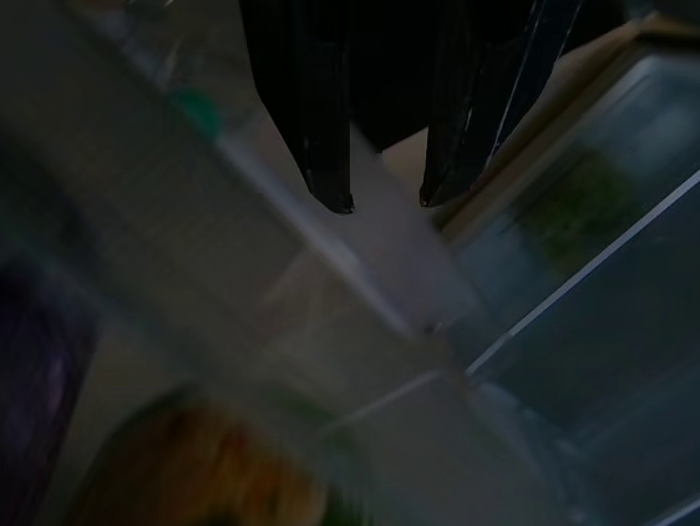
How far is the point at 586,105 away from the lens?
704 millimetres

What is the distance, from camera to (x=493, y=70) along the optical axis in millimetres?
70

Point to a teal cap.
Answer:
(198,109)

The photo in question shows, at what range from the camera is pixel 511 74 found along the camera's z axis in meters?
0.071

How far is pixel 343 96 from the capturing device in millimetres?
79

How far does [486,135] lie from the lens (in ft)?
0.264

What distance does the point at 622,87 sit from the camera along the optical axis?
67.8 centimetres

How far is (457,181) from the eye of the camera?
9.2 centimetres
